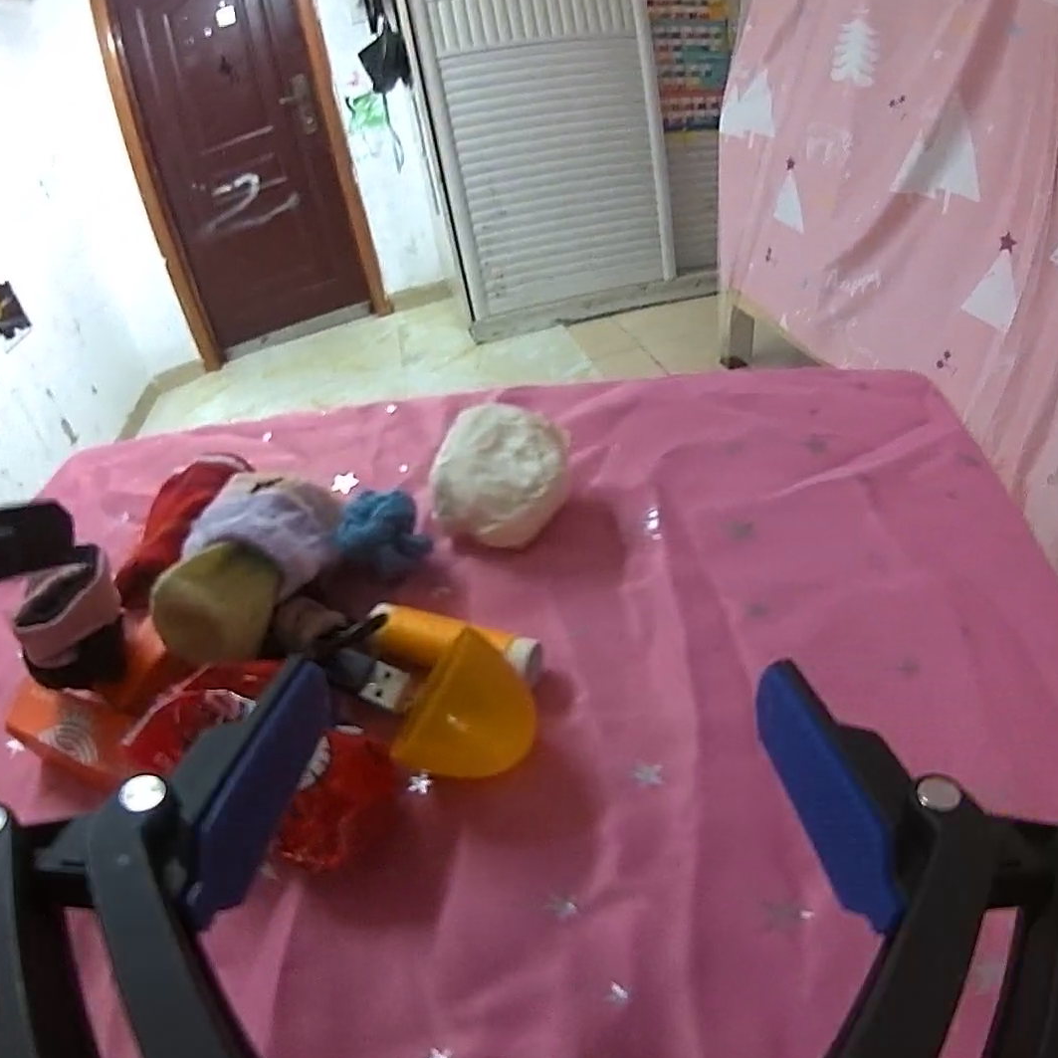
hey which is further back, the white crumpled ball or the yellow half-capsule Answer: My answer is the white crumpled ball.
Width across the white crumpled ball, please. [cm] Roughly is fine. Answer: roughly 5 centimetres
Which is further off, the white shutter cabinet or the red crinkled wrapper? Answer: The white shutter cabinet, by depth.
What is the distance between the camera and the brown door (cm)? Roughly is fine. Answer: Maybe 185 centimetres.
